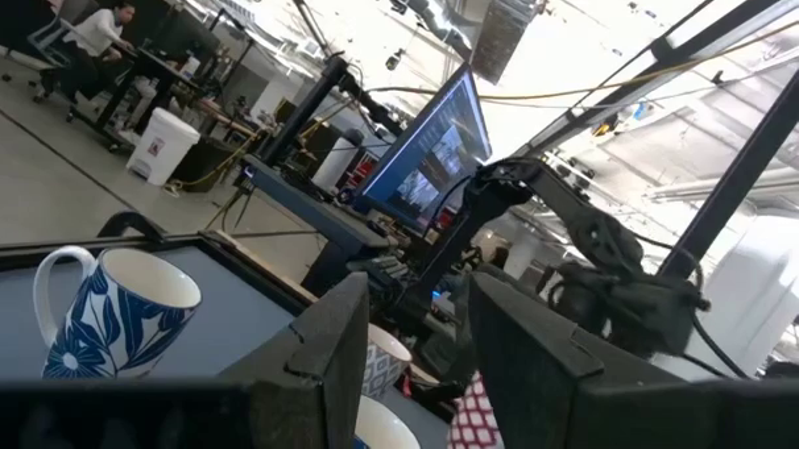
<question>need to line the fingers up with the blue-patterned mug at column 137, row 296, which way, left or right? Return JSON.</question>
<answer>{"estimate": "left"}</answer>
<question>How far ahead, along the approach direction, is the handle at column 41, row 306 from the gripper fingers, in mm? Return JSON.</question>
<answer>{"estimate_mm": 170}</answer>
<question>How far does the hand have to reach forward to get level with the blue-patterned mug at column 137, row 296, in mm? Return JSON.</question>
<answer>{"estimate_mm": 152}</answer>
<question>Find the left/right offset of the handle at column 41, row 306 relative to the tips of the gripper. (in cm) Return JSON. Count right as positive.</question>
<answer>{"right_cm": -25.9}</answer>
